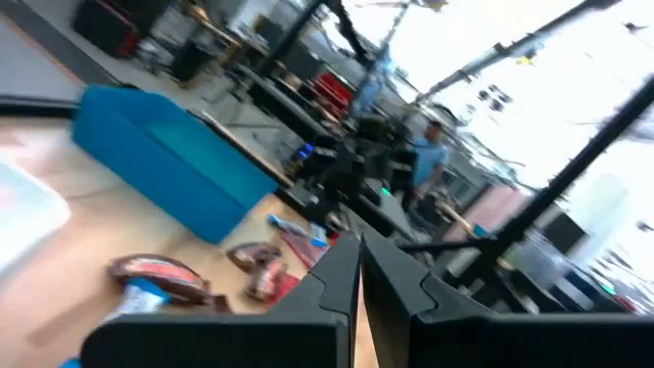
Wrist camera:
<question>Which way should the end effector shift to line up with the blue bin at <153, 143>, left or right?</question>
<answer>Left.</answer>
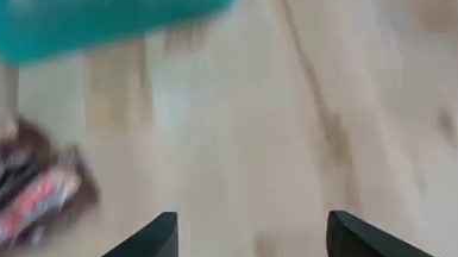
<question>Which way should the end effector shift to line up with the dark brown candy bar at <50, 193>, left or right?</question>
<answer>Left.</answer>
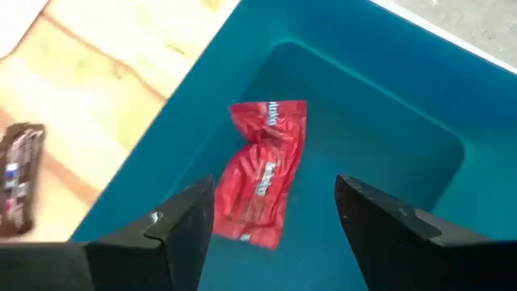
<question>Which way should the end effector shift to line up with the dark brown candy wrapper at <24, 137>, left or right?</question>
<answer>Left.</answer>
